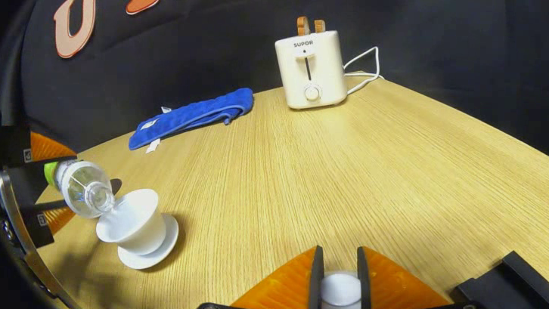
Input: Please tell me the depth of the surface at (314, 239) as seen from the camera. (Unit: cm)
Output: 19.3
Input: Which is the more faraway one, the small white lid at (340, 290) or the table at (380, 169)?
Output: table
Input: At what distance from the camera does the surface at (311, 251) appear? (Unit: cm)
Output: 14.1
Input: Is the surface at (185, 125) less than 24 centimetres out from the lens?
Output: No.
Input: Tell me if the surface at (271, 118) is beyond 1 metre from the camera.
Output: No.
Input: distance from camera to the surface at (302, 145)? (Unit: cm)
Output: 36.2
